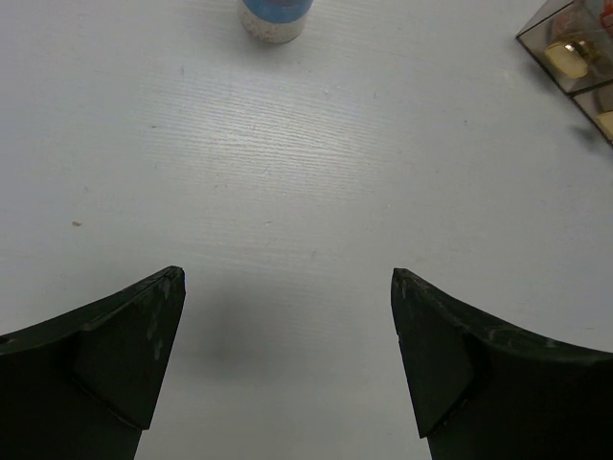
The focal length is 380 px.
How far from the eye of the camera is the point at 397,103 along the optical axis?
339 mm

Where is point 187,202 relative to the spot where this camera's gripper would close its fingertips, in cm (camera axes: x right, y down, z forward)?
(-9.0, -4.3, 16.9)

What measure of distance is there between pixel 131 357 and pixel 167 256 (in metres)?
0.226

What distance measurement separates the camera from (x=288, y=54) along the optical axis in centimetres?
32.2

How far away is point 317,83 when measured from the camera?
1.074ft

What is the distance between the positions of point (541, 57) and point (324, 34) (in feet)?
0.670

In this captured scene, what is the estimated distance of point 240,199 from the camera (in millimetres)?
325

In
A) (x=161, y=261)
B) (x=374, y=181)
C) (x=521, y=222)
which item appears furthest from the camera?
(x=521, y=222)

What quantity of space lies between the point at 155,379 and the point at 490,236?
0.338 metres

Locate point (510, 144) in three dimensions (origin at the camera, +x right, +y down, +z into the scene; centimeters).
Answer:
(20.2, -8.6, 35.8)

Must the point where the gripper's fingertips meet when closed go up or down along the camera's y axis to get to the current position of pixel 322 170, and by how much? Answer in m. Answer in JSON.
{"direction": "up", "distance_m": 0.073}

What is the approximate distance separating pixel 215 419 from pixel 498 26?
0.447m

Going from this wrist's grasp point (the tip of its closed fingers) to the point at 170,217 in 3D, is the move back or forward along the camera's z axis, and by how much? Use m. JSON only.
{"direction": "forward", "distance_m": 0.168}

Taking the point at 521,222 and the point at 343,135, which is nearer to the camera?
the point at 343,135

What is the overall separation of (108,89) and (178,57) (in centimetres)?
6.3

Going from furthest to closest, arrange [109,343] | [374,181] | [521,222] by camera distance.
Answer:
[521,222] → [374,181] → [109,343]

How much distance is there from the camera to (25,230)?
0.302 meters

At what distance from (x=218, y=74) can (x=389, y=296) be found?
0.814 feet

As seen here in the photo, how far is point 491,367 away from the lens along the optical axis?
2.80 inches

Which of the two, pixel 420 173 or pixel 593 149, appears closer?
pixel 420 173

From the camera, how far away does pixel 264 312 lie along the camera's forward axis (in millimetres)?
336

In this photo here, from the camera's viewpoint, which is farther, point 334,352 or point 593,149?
point 593,149

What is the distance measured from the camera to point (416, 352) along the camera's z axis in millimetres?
117

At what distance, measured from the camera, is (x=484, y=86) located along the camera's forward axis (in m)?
0.350

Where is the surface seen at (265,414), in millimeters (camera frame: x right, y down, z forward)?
(-31, 166, 344)

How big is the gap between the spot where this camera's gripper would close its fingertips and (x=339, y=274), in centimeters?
19.9

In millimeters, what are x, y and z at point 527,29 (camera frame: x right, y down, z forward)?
(207, -185, 337)
